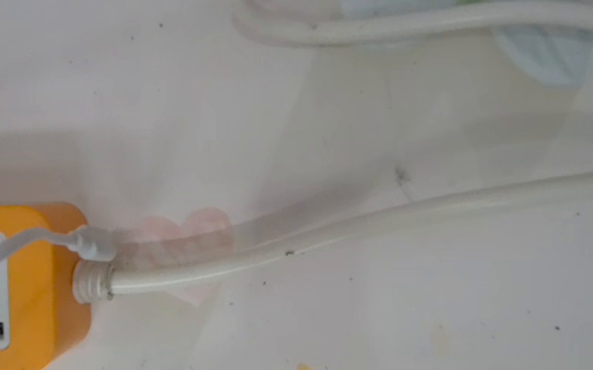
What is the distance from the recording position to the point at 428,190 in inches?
7.27

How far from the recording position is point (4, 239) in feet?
0.468

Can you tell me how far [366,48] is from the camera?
0.184 m

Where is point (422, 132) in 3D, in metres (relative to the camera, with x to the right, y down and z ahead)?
(0.043, -0.016, 0.185)

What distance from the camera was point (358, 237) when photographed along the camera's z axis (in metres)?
0.181

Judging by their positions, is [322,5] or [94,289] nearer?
[94,289]

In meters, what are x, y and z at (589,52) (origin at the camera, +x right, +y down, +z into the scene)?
(0.098, -0.041, 0.189)

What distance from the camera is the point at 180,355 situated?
6.96 inches

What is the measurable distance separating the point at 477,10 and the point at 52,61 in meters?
0.147

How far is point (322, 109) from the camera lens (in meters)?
0.182

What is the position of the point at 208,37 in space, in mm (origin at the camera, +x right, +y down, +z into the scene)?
(-32, -48, 180)

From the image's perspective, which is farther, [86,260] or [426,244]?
[426,244]

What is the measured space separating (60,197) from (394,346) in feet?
0.428

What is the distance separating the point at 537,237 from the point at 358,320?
67 millimetres

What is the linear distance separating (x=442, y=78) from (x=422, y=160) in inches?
1.08

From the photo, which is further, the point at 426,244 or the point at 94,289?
the point at 426,244

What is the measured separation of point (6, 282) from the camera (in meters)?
0.142

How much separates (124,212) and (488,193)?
128mm

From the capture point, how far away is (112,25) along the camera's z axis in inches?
7.00

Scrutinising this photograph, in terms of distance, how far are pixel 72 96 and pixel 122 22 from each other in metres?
0.030

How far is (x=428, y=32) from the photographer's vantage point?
181 millimetres
